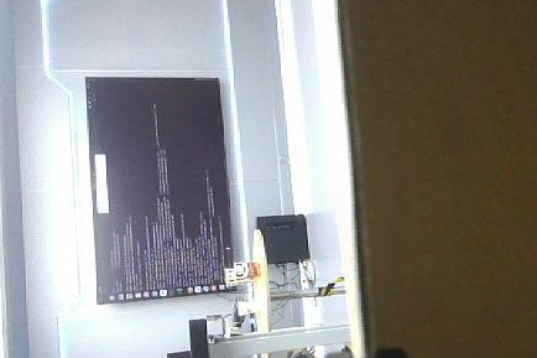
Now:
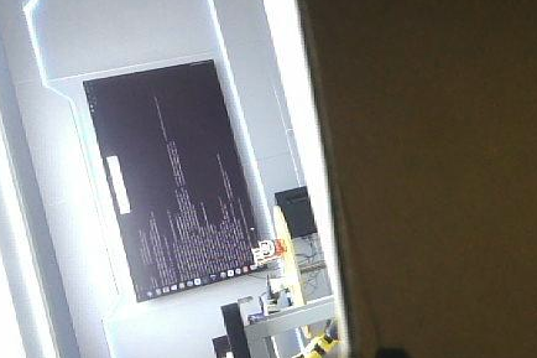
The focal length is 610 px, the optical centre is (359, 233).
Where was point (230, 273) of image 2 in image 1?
[198, 289]
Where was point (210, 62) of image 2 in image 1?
[216, 80]
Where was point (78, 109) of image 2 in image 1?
[75, 103]
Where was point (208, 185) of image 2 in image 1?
[191, 198]
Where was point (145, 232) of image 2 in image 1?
[119, 235]
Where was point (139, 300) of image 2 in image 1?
[99, 302]
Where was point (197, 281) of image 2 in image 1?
[162, 293]
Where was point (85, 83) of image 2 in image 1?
[88, 79]
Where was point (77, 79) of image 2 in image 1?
[80, 74]
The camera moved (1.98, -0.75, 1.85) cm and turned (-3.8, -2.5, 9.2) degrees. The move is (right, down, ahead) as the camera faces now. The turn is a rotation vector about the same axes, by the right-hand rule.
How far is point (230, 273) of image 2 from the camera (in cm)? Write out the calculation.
Same point in image 1: (198, 289)
Lens distortion: small
Without the rotation = (198, 289) rotated by (3.8, 2.5, -9.2) degrees = (234, 271)
Parallax in x = 234 - 230 = 4 px, too small to triangulate
Estimated depth ≈ 334.0 cm
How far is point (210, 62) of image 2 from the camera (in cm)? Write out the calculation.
Same point in image 1: (216, 80)
Lens distortion: small
Without the rotation = (216, 80) rotated by (3.8, 2.5, -9.2) degrees = (215, 61)
Parallax in x = 215 - 210 = 5 px, too small to triangulate
Estimated depth ≈ 334.5 cm
